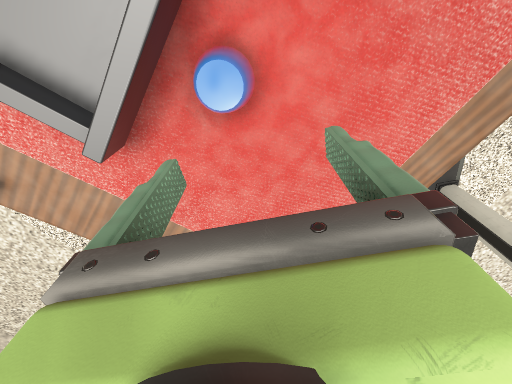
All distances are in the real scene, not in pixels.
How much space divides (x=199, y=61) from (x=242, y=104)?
80 millimetres

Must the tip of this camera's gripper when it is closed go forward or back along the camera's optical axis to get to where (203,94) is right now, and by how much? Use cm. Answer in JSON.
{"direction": "forward", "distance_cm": 14.9}

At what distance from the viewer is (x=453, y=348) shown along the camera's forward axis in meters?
0.038

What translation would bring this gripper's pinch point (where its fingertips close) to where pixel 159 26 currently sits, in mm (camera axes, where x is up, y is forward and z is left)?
(181, 118, 117)

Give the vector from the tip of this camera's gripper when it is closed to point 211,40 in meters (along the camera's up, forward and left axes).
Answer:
(0.199, 0.176, 0.063)

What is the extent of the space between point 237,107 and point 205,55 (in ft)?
0.261

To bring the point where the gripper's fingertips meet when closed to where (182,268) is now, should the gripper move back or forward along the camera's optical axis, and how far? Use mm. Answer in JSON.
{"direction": "back", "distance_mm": 118}

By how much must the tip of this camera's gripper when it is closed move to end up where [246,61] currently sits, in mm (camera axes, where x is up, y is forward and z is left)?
(165, 169, 11)

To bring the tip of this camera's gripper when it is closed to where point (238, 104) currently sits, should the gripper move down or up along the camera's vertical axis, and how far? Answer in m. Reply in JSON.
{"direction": "up", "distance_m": 0.098}

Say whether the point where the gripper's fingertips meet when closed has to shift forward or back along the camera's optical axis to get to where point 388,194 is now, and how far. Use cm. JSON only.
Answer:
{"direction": "back", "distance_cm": 9.1}

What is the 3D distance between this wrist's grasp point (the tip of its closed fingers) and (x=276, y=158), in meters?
0.280

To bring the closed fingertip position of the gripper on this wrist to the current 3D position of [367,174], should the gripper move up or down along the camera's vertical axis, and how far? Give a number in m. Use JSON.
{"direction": "down", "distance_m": 0.018}

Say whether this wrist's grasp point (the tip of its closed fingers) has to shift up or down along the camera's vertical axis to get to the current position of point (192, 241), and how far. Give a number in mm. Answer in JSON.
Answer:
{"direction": "down", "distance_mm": 41}

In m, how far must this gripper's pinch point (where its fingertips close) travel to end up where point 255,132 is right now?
0.261

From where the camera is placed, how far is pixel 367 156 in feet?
0.395

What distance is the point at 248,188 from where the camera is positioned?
19.33 inches

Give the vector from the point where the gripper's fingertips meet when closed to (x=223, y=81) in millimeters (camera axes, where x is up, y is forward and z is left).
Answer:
(122, 141, 40)

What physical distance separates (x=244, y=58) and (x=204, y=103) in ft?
0.300

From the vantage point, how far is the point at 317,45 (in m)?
0.365

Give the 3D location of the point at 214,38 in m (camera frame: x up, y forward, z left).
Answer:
(0.227, 0.359, 0.061)
